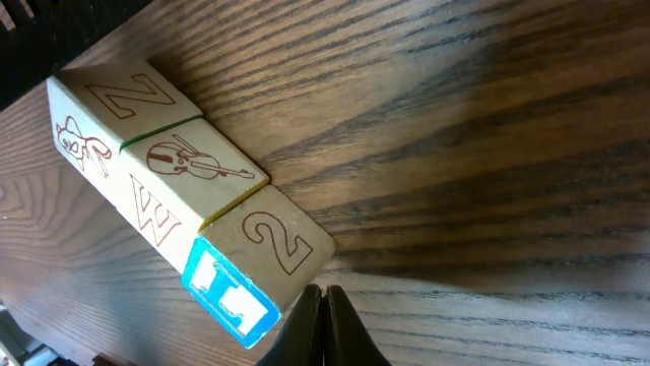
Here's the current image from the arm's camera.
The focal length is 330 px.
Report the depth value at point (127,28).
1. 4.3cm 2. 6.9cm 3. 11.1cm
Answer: 3
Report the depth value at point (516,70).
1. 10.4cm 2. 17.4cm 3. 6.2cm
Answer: 3
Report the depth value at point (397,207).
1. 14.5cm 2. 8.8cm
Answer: 2
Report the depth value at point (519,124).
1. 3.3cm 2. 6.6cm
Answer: 2
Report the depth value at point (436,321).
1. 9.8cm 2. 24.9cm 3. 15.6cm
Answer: 1
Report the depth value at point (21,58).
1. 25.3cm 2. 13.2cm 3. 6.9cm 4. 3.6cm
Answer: 3
